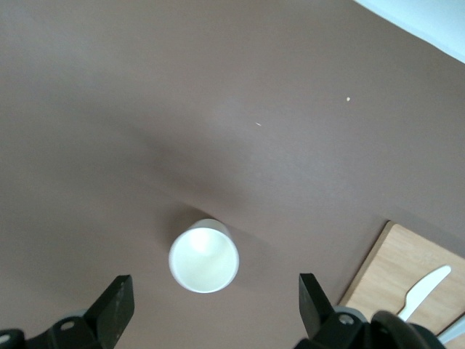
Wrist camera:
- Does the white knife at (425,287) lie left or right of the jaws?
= right
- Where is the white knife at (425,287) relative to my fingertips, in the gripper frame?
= 278 mm to the right, 120 mm down and 207 mm forward
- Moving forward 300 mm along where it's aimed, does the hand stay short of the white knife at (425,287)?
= No
